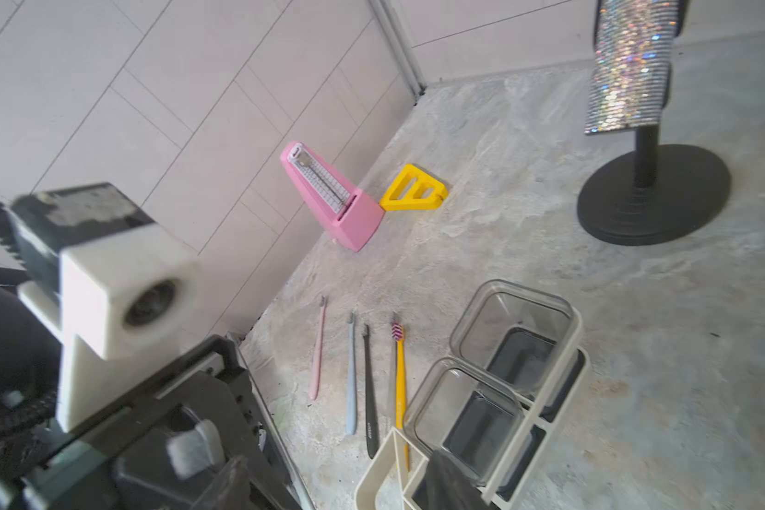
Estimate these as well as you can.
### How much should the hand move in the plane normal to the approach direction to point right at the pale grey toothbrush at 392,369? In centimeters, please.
Right: 7.3 cm, down: 19.7 cm.

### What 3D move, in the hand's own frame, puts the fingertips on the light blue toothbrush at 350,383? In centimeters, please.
Right: 1.6 cm, down: 23.6 cm, forward: 30.0 cm.

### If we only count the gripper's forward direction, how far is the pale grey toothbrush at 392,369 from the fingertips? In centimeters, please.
28.4 cm.

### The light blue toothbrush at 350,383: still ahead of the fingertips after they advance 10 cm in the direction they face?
Yes.

